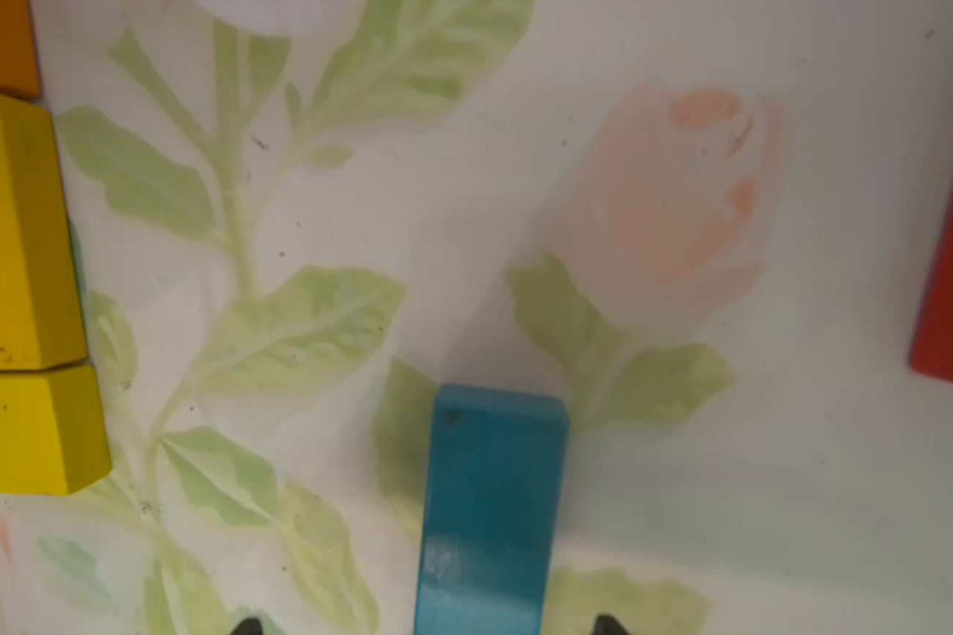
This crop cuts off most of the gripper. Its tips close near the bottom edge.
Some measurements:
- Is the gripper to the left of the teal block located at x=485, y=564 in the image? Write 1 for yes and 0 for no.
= 1
